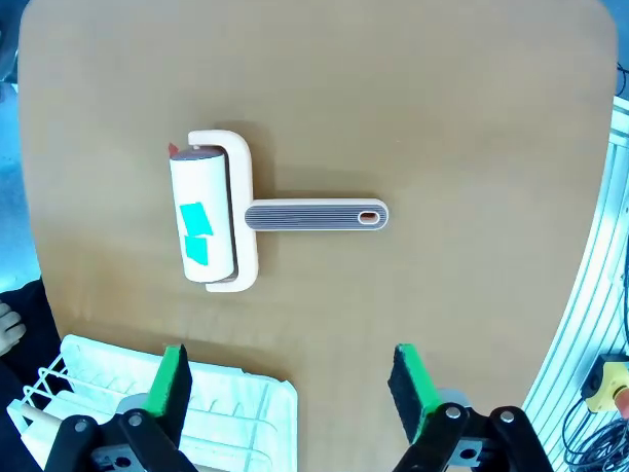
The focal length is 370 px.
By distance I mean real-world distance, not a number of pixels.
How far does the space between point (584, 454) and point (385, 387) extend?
621mm

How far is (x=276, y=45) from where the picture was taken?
271 mm

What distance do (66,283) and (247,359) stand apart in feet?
0.806

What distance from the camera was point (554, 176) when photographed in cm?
27.2

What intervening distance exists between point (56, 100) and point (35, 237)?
0.514 feet

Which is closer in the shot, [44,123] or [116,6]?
[116,6]

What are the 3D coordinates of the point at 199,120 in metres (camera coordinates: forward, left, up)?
(0.302, 0.099, 0.100)

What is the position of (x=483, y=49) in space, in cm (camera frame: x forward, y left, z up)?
(25.0, -13.5, 14.9)

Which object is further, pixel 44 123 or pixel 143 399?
pixel 44 123

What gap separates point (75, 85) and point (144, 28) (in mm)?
99

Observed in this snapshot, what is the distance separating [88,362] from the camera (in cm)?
38.1

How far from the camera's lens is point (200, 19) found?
0.879ft

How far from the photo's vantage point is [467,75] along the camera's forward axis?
0.259m

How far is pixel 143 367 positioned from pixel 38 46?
0.387 meters

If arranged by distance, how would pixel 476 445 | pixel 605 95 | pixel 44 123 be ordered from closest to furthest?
pixel 476 445
pixel 605 95
pixel 44 123

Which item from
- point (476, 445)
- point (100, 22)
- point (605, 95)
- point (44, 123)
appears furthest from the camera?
point (44, 123)

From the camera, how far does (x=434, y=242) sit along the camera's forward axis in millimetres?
312

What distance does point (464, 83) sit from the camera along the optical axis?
261 millimetres

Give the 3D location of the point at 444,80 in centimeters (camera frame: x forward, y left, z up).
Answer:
(26.4, -10.2, 12.3)

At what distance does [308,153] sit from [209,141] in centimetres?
8.1

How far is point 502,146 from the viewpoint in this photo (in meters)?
0.273

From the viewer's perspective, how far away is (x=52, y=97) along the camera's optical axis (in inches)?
12.09

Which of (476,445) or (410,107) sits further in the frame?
(410,107)
